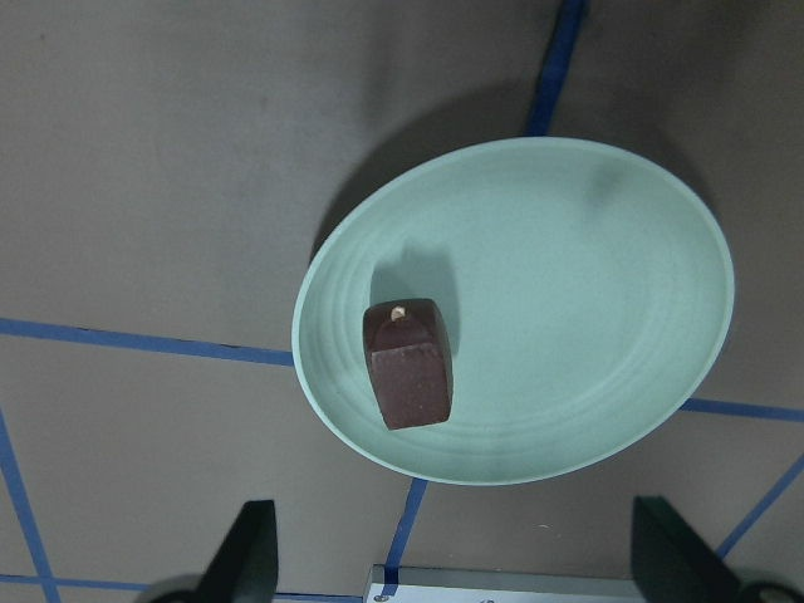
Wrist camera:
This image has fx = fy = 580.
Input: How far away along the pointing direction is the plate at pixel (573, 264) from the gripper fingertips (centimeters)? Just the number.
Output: 11.2
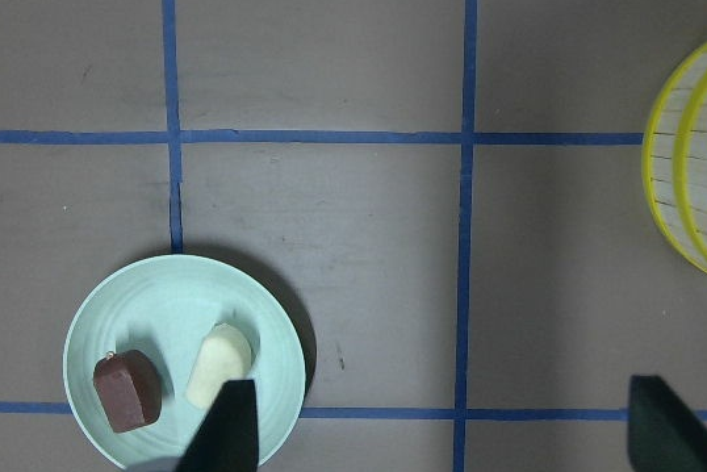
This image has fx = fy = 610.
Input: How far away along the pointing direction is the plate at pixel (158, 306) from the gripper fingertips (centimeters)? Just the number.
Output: 34.4
